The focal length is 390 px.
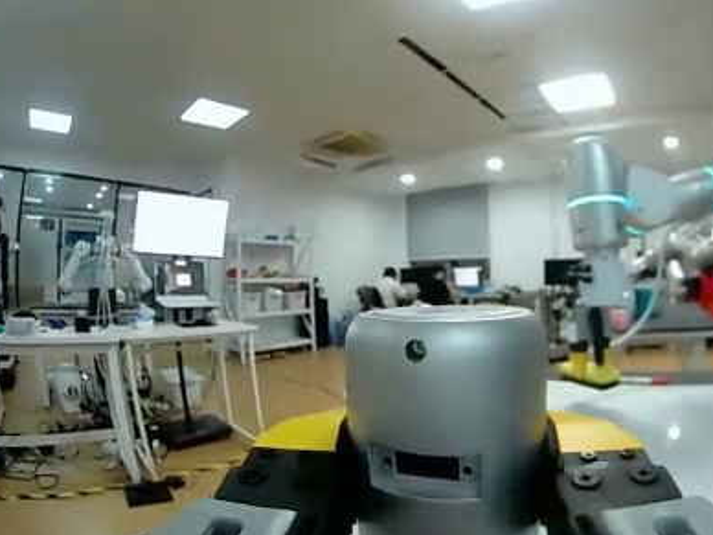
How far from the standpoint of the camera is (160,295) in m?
2.14

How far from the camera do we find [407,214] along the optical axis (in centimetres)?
629.4

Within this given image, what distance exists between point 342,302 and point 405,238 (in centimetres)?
147.4

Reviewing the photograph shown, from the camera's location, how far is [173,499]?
4.764 ft

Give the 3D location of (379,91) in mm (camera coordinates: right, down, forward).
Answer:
(146, -1562, 3226)

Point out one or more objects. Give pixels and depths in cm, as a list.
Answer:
- probe (447, 475): 7.4 cm

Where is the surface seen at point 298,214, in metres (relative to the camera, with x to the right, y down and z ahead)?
(-0.858, -0.755, 5.609)

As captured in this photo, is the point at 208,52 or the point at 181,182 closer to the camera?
the point at 208,52

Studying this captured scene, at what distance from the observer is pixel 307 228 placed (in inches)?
223.46

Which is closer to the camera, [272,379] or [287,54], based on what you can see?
[287,54]

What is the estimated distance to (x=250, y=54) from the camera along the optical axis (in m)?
2.62

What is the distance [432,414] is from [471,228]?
5874 millimetres

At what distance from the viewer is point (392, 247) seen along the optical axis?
6.44 metres

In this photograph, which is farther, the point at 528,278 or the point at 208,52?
the point at 528,278

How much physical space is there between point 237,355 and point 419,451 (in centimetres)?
500.2

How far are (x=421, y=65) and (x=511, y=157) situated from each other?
89.73 inches

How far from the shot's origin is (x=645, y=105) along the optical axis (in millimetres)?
2755

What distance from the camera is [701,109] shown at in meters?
2.47
